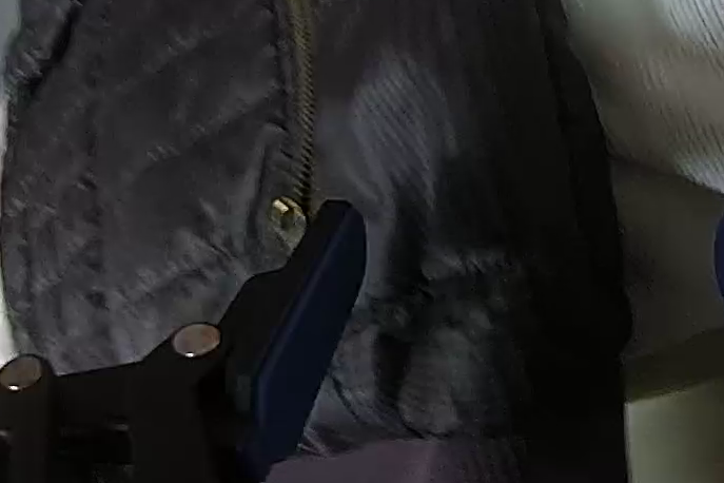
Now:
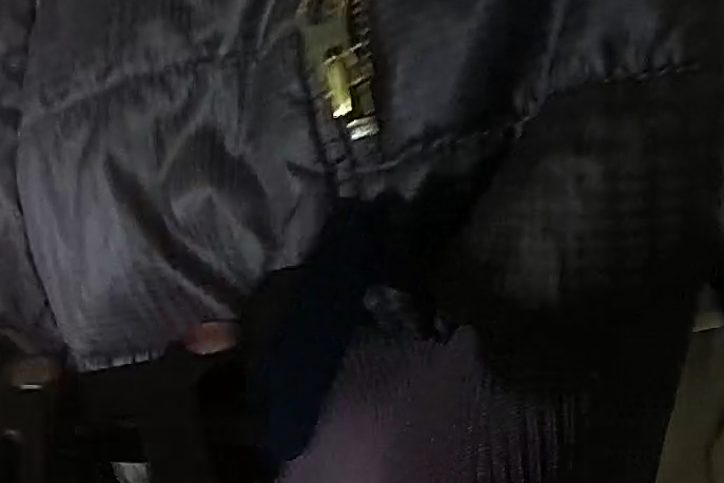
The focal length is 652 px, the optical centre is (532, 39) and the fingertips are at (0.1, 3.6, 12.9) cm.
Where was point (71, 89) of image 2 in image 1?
[138, 282]
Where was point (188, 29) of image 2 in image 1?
[209, 234]
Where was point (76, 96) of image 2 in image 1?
[143, 288]
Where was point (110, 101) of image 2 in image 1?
[166, 293]
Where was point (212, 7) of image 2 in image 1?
[222, 216]
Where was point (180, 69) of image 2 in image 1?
[211, 265]
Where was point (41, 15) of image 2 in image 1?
[105, 219]
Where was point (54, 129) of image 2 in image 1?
[133, 313]
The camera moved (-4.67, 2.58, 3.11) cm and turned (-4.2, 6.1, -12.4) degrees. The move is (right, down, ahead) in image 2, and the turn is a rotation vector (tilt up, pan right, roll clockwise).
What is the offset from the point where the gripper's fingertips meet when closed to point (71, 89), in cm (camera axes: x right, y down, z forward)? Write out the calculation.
Same point in image 1: (138, 282)
Lens distortion: too large to triangulate
Depth ≈ 15.7 cm
Right of the camera ≈ -13.7 cm
Down from the camera ≈ 1.5 cm
Offset = (right, down, depth) - fingertips = (-13.7, 1.5, 15.7) - (0.1, 3.6, 12.9) = (-13.8, -2.1, 2.8) cm
Would the fingertips close on that exact spot? no
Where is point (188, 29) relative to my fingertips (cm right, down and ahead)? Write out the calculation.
Same point in image 1: (209, 234)
Lens distortion: too large to triangulate
Depth ≈ 14.2 cm
Right of the camera ≈ -8.3 cm
Down from the camera ≈ -0.3 cm
Offset = (right, down, depth) - fingertips = (-8.3, -0.3, 14.2) - (0.1, 3.6, 12.9) = (-8.4, -3.9, 1.3) cm
Would the fingertips close on that exact spot? no
